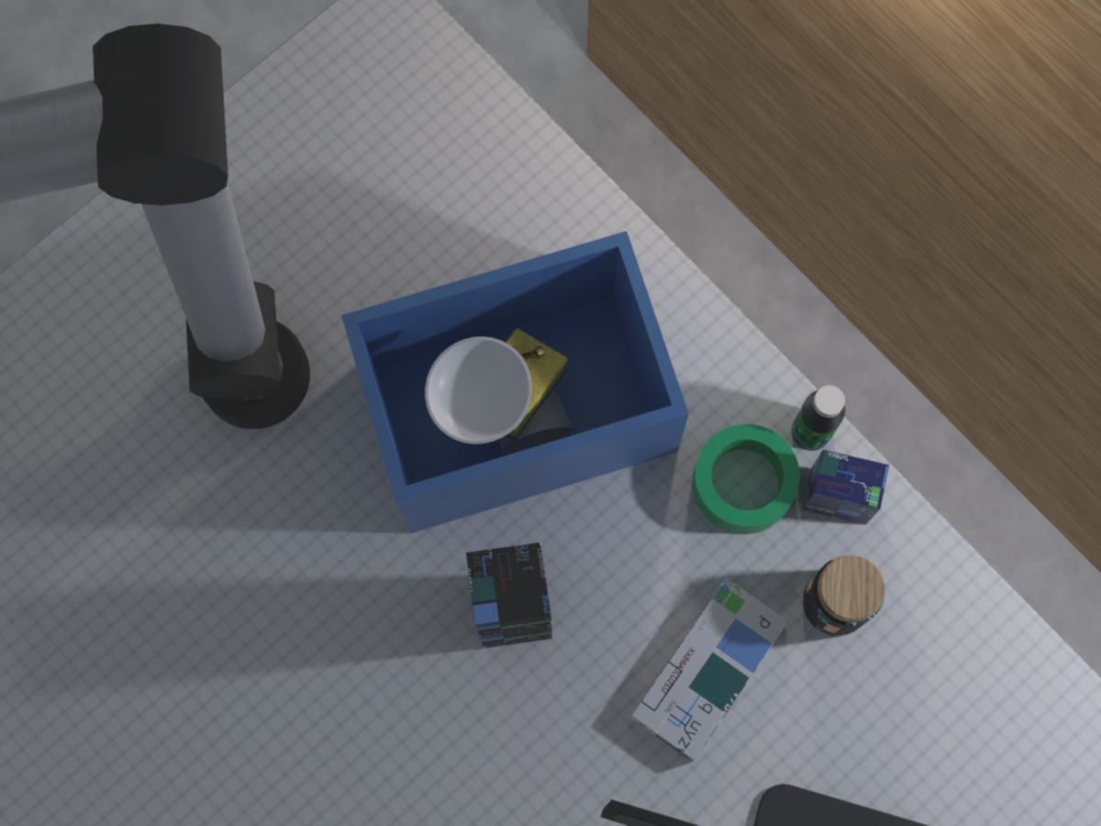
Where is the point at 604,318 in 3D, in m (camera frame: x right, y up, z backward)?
(0.059, 0.104, -1.918)

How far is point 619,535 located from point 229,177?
59.6 cm

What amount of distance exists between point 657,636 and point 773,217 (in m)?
0.99

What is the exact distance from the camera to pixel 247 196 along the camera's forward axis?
195.9cm

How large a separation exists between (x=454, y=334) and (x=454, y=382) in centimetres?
10.6

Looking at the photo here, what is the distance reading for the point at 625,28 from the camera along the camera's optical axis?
8.483 ft

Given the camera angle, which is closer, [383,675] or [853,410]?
[383,675]

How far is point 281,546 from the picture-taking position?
1.86 meters

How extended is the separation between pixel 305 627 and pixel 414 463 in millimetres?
208

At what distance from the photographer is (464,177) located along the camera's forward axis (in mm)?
1962

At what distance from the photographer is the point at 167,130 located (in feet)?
3.92

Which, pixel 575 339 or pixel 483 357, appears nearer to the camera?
pixel 483 357

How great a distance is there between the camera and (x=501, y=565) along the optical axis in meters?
1.66

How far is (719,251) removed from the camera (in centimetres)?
273.0

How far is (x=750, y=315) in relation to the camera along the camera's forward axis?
8.872ft

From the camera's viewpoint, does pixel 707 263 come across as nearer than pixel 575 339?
No

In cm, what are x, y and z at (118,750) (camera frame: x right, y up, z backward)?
(-44.8, -35.0, -181.2)
